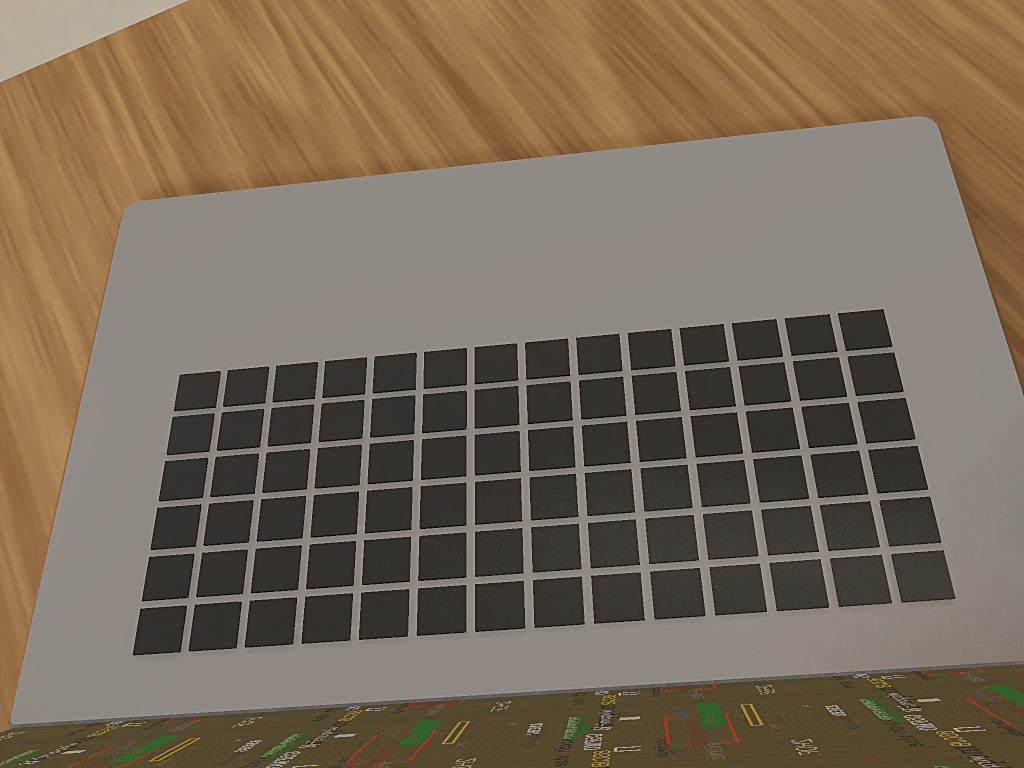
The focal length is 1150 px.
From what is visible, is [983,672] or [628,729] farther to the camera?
[983,672]

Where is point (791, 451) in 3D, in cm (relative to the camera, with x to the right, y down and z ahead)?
(9.4, 2.3, 38.8)

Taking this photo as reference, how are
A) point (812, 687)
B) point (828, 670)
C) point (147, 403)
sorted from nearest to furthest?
point (812, 687) → point (828, 670) → point (147, 403)

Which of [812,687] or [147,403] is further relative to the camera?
[147,403]

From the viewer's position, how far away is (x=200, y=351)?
0.445m

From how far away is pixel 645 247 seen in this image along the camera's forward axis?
444mm

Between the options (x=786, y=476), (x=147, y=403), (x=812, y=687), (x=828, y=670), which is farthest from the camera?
(x=147, y=403)

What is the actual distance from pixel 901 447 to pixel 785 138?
5.83 inches

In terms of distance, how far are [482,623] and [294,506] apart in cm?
8.1

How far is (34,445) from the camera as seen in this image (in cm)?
44.7

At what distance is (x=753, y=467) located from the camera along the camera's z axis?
1.268 feet

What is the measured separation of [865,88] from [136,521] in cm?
34.5

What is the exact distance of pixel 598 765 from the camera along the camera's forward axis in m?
0.246

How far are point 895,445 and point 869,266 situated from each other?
0.077 m

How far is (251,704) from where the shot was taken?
0.364 m

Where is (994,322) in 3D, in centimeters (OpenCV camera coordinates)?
(17.0, -2.2, 40.5)

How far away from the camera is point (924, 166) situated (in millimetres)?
448

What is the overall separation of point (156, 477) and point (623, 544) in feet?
0.561

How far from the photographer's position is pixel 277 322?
448 millimetres

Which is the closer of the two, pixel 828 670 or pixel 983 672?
pixel 983 672

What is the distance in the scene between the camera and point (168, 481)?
413 mm

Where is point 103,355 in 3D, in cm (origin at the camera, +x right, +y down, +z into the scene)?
(-16.0, -1.1, 45.0)
